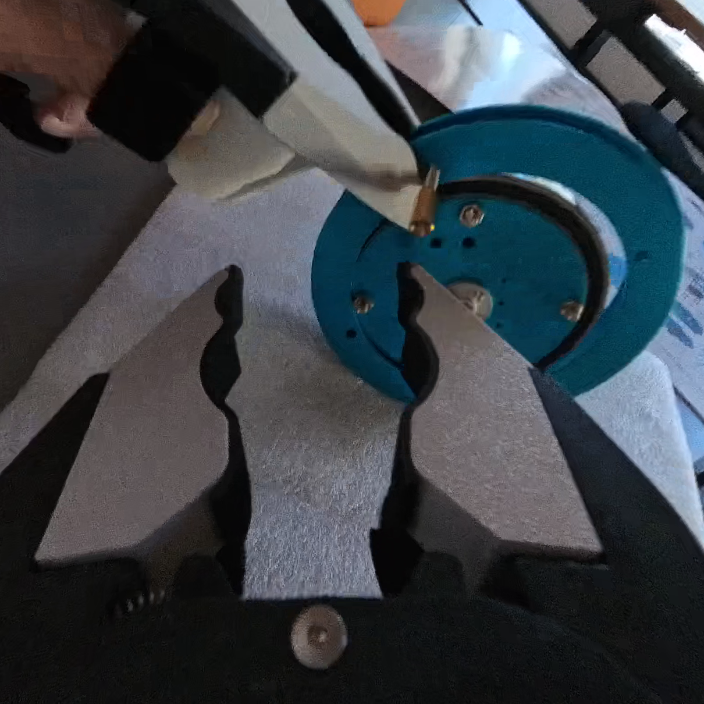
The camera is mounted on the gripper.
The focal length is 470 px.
Question: From the camera, how far is the spot at (338, 273)?
Answer: Approximately 0.166 metres.

Question: From the camera, how far is the spot at (92, 450)?
Answer: Approximately 0.076 metres.

Question: From the camera, how far is the spot at (163, 20)?
Answer: Approximately 0.089 metres.

Question: From the camera, how far is the spot at (435, 517)?
Answer: Approximately 0.073 metres.

